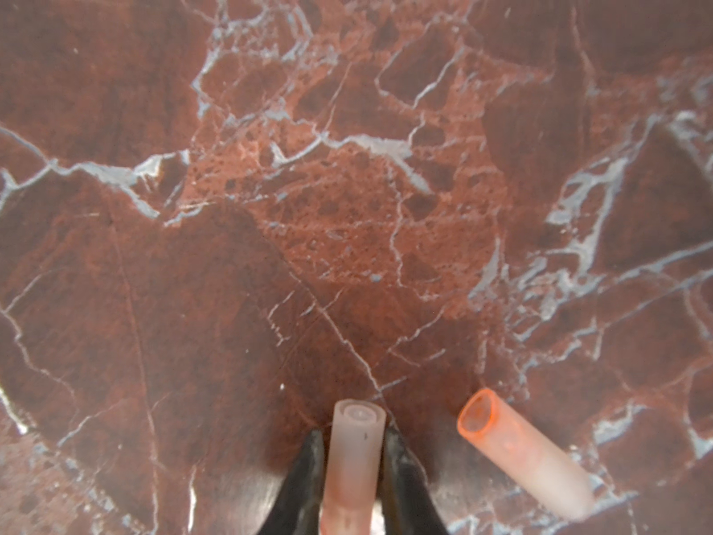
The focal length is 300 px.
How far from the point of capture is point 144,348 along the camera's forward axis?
97 millimetres

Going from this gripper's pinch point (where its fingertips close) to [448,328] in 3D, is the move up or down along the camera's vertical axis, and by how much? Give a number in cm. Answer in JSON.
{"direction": "up", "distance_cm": 3.3}

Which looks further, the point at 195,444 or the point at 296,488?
the point at 195,444

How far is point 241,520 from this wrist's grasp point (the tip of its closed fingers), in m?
0.043

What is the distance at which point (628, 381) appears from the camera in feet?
0.320

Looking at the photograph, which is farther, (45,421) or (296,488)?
(45,421)

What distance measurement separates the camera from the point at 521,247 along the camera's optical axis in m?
0.097

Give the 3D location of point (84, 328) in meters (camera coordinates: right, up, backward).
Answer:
(-0.090, -0.019, -0.096)

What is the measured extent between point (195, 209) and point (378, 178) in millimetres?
60

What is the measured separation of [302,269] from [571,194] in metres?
0.088

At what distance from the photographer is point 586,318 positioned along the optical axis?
0.319 feet

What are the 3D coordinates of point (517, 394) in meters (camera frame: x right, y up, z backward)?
(0.051, -0.038, -0.097)

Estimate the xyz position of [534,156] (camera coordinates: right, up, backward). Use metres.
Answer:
(0.056, 0.033, -0.097)

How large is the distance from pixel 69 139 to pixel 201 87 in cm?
4.6

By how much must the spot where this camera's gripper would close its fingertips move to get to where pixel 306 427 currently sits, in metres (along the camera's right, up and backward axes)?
(-0.013, 0.003, -0.003)

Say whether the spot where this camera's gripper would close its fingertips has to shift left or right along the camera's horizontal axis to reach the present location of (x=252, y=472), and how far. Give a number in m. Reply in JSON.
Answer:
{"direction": "left", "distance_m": 0.030}

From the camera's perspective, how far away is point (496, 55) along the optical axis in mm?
96

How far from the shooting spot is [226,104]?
96 mm

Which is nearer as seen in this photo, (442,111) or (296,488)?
(296,488)

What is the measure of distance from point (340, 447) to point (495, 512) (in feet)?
0.185

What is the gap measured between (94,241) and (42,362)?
4.2 cm

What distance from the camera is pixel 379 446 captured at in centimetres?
8.8

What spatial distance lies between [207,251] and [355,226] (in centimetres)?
4.8

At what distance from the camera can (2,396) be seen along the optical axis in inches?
3.80

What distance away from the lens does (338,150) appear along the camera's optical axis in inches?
3.79
